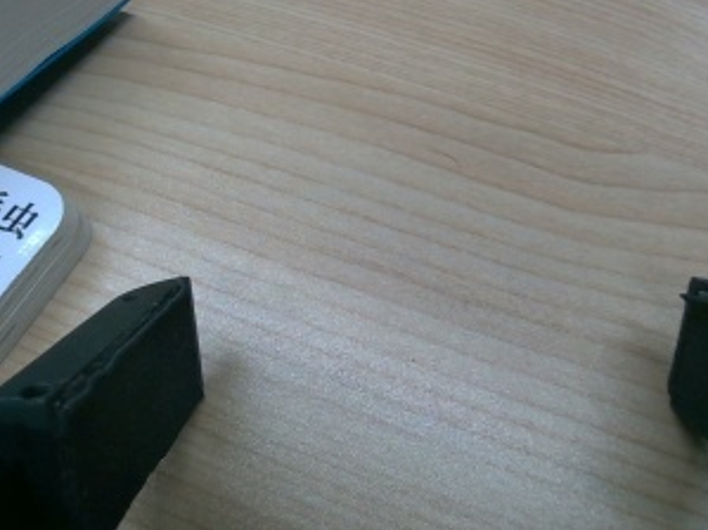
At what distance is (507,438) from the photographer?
0.300 ft

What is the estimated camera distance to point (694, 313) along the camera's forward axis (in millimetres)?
74

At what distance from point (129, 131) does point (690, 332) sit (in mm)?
128

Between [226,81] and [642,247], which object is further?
[226,81]

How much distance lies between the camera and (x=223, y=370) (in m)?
0.101

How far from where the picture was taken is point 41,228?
105 millimetres

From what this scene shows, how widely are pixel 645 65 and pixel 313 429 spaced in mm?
123

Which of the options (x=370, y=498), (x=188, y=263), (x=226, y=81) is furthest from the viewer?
(x=226, y=81)

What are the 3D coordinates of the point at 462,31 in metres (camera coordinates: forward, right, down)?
(0.139, 0.030, -0.064)

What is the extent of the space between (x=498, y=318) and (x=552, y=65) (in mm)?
74

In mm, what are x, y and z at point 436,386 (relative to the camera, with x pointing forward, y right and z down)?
(97, 16, 23)

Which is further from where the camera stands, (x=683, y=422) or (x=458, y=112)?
(x=458, y=112)

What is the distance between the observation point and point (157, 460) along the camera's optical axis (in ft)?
0.246

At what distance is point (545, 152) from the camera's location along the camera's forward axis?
119 mm

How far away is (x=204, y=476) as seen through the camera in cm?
9.3

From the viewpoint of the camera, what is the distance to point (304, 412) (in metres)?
0.096

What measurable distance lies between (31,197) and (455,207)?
89 millimetres

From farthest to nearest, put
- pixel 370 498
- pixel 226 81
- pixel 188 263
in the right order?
pixel 226 81, pixel 188 263, pixel 370 498

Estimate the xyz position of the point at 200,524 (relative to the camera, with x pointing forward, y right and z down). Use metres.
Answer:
(0.089, -0.026, 0.044)

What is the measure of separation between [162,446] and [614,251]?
0.093 m

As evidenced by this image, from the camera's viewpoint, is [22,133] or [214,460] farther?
[22,133]

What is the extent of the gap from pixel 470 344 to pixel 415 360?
0.037ft

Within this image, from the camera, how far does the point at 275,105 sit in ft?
0.430
